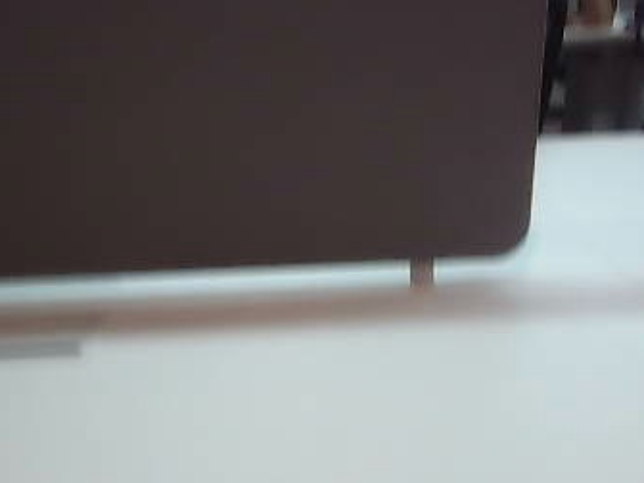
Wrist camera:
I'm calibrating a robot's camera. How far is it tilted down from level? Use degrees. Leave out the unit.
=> 16
